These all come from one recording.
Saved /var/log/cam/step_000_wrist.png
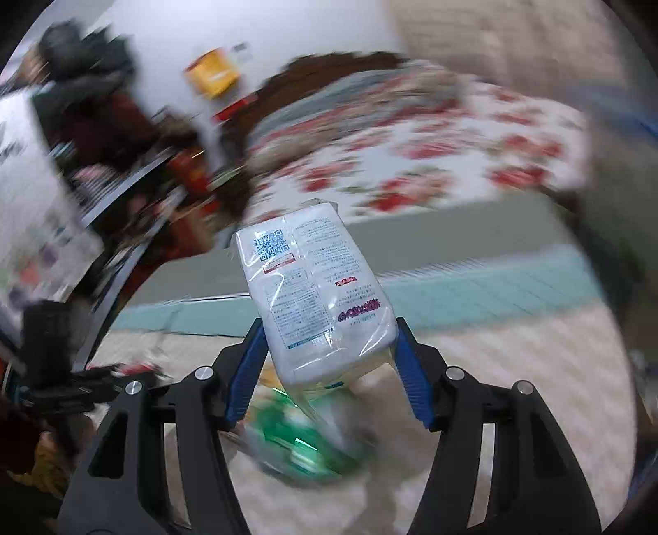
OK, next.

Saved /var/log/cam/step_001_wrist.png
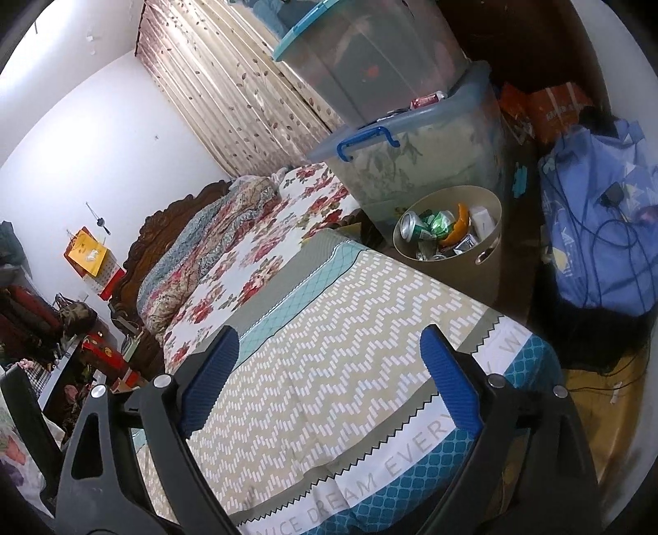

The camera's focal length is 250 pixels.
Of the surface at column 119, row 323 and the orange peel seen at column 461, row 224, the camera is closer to the orange peel seen at column 461, row 224.
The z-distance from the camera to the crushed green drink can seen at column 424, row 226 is 431 millimeters.
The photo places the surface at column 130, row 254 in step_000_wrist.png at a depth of 1108 millimeters.
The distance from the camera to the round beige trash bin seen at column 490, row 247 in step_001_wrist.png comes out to 348 millimeters.
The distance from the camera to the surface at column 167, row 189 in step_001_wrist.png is 2054 millimeters.
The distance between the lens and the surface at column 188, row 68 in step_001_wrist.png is 1384 millimeters.
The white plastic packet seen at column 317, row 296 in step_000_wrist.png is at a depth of 108 millimeters.
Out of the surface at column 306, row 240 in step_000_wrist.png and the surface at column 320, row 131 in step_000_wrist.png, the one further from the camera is the surface at column 320, row 131 in step_000_wrist.png.
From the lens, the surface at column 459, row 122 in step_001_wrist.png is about 362 millimeters away.
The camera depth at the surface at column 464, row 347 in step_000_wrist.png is 212 millimeters.
